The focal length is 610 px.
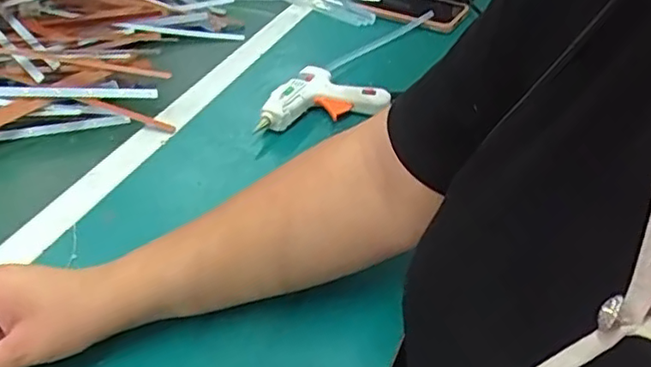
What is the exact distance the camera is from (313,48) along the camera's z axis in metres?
0.791

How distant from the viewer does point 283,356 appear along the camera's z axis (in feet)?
1.394

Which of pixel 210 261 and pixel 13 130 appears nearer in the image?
pixel 210 261

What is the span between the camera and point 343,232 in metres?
0.407

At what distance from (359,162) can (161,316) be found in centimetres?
17.7

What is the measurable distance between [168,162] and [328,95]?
0.613 ft

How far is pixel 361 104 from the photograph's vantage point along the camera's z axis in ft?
2.178

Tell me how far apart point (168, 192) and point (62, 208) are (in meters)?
0.093

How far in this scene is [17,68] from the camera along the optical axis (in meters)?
0.652

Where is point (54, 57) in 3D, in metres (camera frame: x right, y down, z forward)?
(-0.296, -0.137, 0.666)

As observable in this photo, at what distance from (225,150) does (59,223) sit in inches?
6.66

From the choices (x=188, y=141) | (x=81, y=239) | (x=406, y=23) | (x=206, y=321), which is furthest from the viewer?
(x=406, y=23)

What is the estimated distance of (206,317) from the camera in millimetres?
445

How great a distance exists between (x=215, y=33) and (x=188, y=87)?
0.137 metres

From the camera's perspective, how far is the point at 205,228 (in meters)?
0.419

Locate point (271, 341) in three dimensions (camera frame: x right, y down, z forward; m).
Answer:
(-0.038, 0.113, 0.435)

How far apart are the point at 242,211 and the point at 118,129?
29.6 cm

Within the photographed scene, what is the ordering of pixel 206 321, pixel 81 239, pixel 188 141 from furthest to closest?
pixel 188 141 > pixel 81 239 > pixel 206 321

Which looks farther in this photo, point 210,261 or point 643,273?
point 210,261

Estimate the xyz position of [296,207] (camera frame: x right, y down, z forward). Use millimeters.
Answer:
(-19, 16, 410)

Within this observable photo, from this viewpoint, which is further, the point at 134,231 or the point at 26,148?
the point at 26,148

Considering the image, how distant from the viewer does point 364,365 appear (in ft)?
1.350

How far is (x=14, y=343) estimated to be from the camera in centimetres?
37.7
